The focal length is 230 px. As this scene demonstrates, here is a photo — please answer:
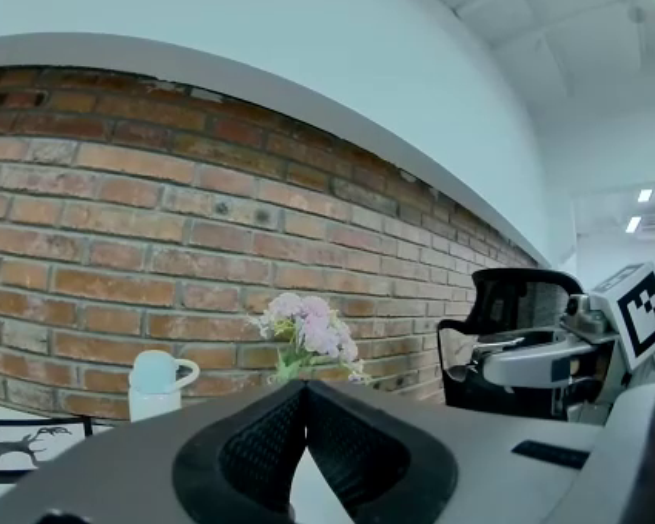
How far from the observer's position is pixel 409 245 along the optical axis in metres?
0.707

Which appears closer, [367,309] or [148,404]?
[148,404]

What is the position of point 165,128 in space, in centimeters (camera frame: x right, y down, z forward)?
(-30.5, -26.3, 35.1)

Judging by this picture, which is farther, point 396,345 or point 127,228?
point 396,345

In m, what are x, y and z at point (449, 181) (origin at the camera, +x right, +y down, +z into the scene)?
(0.376, -0.247, 0.666)

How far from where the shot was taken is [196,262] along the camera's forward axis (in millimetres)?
386

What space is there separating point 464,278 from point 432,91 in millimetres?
697

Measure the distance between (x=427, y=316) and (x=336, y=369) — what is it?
0.385m

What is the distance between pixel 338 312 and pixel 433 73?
30.67 inches

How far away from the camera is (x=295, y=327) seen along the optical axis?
34.6 cm

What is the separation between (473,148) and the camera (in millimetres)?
696

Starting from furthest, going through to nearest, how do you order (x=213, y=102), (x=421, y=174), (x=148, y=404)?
(x=421, y=174) → (x=213, y=102) → (x=148, y=404)

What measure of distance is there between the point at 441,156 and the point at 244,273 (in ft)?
1.911

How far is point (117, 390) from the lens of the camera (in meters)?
0.289

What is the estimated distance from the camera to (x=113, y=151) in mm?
299

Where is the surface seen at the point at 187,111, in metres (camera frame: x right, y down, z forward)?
(-0.274, -0.308, 0.372)

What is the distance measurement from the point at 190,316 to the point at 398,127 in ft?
1.937

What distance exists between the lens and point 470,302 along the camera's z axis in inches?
36.97

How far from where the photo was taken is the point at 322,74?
1.229ft

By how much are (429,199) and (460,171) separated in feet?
0.522

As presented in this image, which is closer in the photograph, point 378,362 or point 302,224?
point 302,224

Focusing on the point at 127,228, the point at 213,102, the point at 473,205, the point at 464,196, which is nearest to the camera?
the point at 127,228

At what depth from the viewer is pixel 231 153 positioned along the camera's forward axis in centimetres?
42.5
